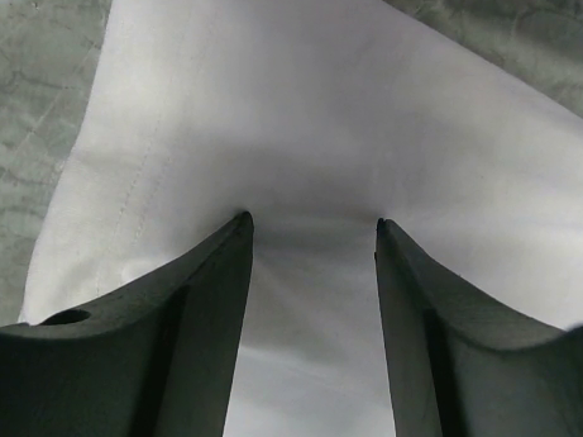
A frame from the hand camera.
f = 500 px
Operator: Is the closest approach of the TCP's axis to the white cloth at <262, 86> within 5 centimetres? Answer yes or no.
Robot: yes
